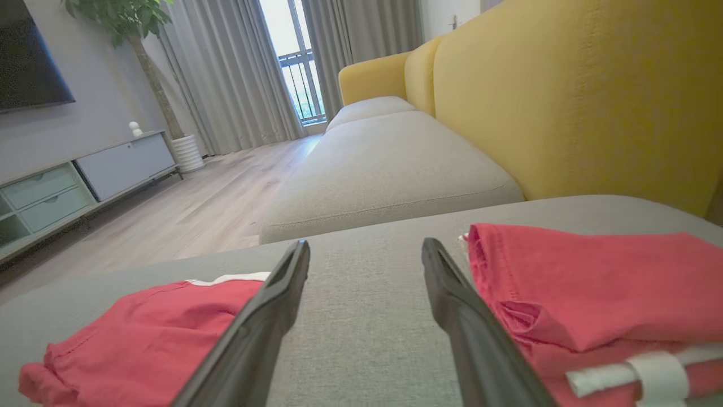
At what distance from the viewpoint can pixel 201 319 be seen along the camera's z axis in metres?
0.217

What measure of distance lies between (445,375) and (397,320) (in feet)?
0.184

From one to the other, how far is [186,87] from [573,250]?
13.784 feet

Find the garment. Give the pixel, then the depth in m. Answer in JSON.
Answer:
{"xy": [142, 333], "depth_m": 0.203}

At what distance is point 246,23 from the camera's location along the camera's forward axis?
9.932ft

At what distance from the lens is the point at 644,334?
145mm

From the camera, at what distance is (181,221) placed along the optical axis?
1.680 meters

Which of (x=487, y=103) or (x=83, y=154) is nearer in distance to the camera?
(x=487, y=103)

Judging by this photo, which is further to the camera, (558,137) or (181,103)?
(181,103)

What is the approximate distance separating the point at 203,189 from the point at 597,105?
8.070ft

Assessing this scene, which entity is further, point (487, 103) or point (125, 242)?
point (125, 242)

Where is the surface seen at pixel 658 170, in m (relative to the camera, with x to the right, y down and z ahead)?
(0.485, -0.091, 0.432)

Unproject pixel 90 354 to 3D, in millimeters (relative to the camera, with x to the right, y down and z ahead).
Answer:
(-199, 94, 193)

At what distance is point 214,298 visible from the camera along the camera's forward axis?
0.227m

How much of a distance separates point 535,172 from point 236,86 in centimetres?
369.7

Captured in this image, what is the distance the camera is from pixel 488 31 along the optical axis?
26.47 inches

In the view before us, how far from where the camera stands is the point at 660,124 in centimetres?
40.1

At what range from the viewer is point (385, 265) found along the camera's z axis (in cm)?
29.4
